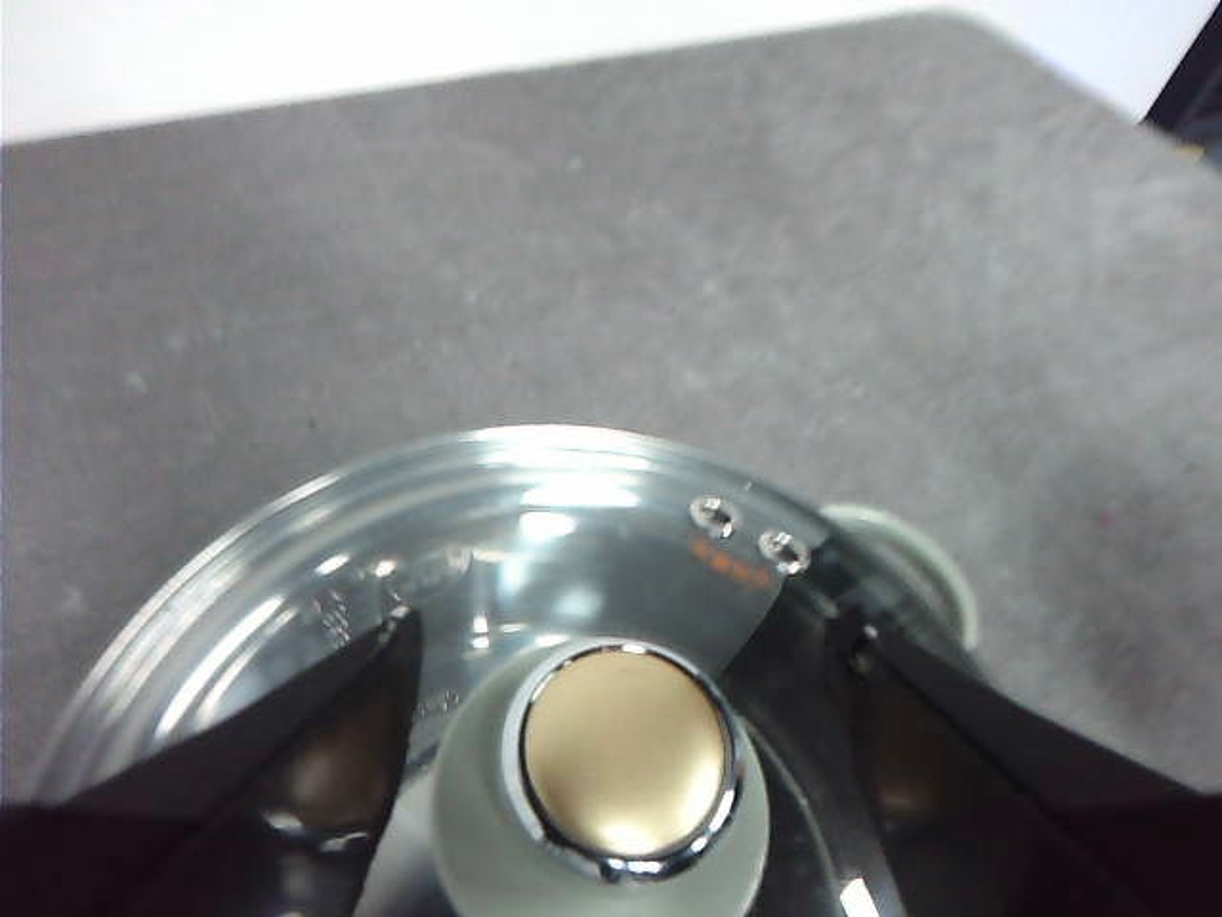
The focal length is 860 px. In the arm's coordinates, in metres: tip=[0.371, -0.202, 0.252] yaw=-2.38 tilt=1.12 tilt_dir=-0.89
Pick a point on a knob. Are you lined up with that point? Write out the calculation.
Knob: at (623, 753)
Spot straight below the gripper: (592, 748)
Gap right in the image ≈ 0.006 m
Gap up in the image ≈ 0.000 m
Image right, in the arm's axes = (cos(yaw), sin(yaw)) = (cos(-2.38), sin(-2.38)) = (-0.724, -0.690)
Image up, in the arm's axes = (-sin(yaw), cos(yaw)) = (0.690, -0.724)
Move = gap right × image right + gap up × image up = 0.006 × (-0.724, -0.690) + 0.000 × (0.690, -0.724) = (-0.004, -0.004) m
Target = tip + move = (0.371, -0.202) + (-0.004, -0.004) = (0.367, -0.206) m
Distance to move = √((-0.004)² + (-0.004)²) = 0.006 m
Lined up (within 0.02 m)? 0.006 < 0.02, so yes
